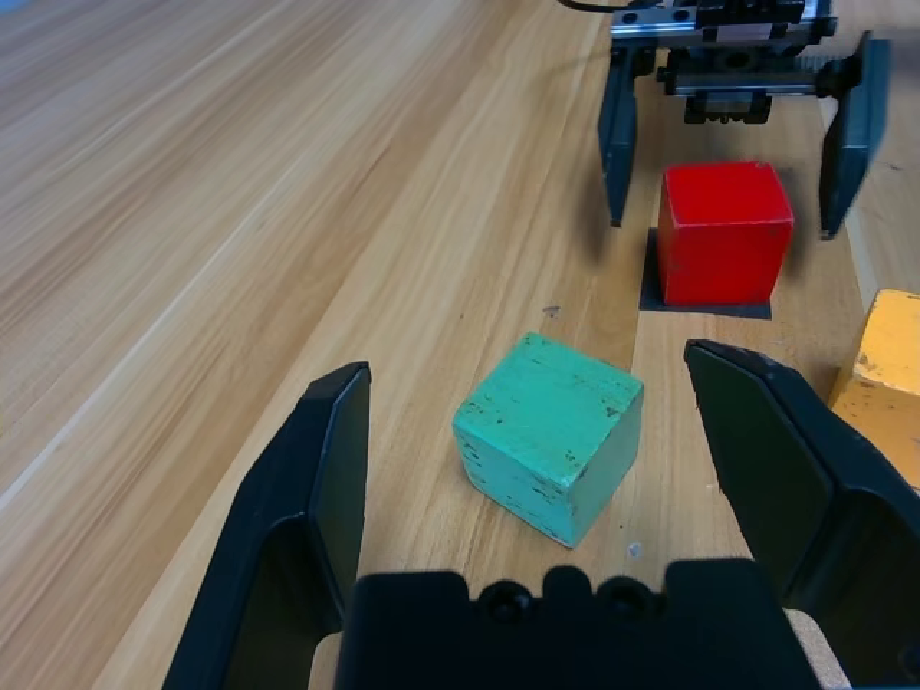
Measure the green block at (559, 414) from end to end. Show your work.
True size ≈ 5.5 cm
Opposite edges: (500, 504), (596, 360)
Size in the image = √((596 - 500)² + (504 - 360)²) = 173 px
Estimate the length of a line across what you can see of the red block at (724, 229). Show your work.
True size ≈ 5.4 cm
Opposite edges: (723, 164), (726, 304)
Size in the image = √((726 - 723)² + (304 - 164)²) = 140 px
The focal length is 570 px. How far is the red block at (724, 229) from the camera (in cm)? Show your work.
Depth = focal length · true size / size in the image = 570 · 5.4 / 140 = 22.0 cm
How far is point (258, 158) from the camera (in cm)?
37.5
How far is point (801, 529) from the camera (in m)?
0.082
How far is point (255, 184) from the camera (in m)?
0.354
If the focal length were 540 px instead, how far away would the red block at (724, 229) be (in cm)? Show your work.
Depth = focal length · true size / size in the image = 540 · 5.4 / 140 = 20.8 cm
